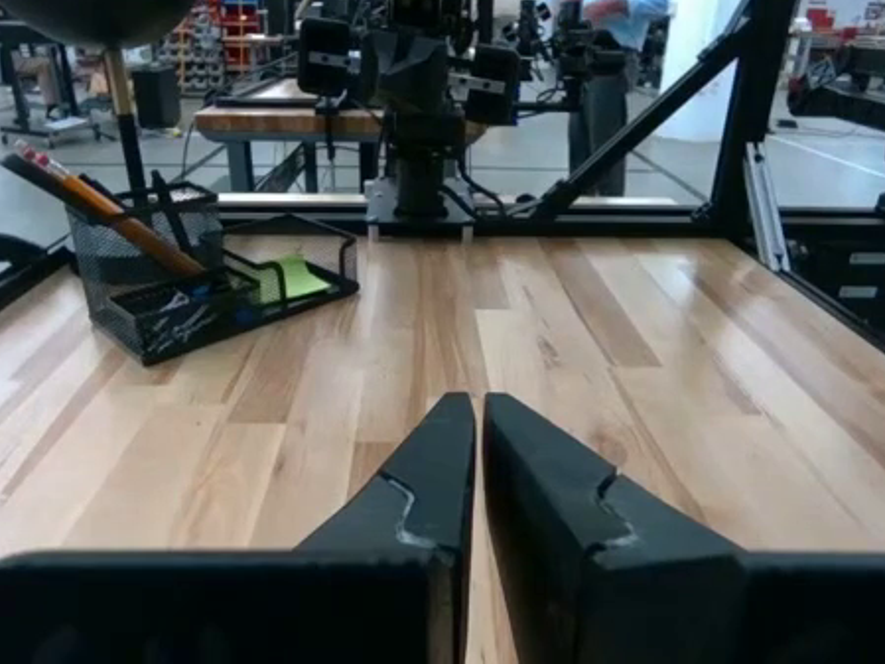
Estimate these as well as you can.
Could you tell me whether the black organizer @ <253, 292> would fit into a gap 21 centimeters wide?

yep

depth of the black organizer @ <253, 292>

0.534 meters

